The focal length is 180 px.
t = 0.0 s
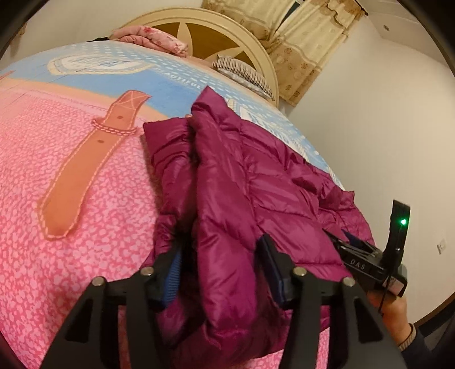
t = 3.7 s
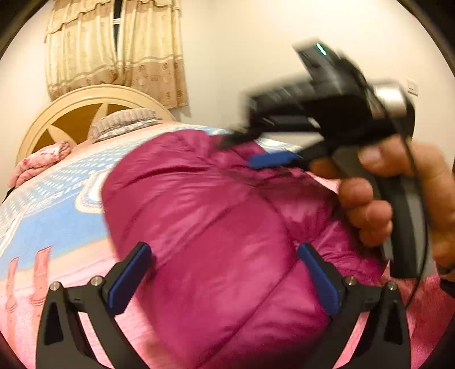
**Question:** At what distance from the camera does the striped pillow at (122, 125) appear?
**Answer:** In camera coordinates, the striped pillow at (122, 125) has a depth of 118.0 cm.

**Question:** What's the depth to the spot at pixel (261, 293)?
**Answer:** The range from the camera to the spot at pixel (261, 293) is 8.2 cm.

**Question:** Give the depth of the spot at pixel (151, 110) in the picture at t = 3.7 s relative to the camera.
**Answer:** The z-distance from the camera to the spot at pixel (151, 110) in the picture at t = 3.7 s is 150.5 cm.

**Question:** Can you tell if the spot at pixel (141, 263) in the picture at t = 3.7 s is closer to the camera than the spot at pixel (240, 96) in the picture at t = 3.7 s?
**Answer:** Yes

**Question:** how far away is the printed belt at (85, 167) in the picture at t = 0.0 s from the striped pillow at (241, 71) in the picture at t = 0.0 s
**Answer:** Between the striped pillow at (241, 71) in the picture at t = 0.0 s and the printed belt at (85, 167) in the picture at t = 0.0 s, the distance is 149.1 cm.

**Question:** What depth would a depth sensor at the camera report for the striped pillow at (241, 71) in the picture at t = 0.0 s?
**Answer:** From where the picture was taken, the striped pillow at (241, 71) in the picture at t = 0.0 s is about 119.7 cm away.

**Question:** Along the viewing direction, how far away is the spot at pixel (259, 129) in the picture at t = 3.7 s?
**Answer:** From where the picture was taken, the spot at pixel (259, 129) in the picture at t = 3.7 s is about 13.0 cm away.

